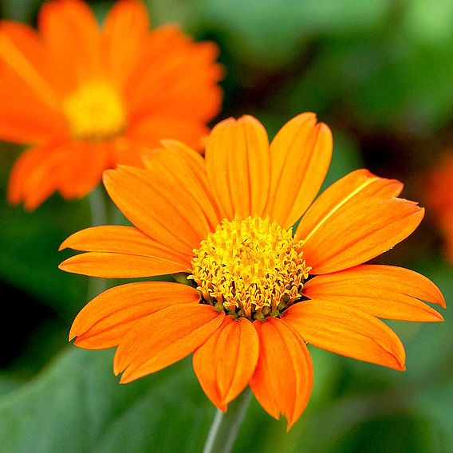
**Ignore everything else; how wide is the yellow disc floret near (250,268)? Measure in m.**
0.021 m

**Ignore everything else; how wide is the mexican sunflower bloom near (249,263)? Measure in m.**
0.066 m

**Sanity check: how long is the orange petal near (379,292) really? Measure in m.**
0.024 m

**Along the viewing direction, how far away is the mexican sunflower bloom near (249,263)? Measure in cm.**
20.7 cm

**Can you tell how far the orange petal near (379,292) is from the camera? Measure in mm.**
188 mm

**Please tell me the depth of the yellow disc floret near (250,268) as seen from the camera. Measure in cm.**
20.5 cm

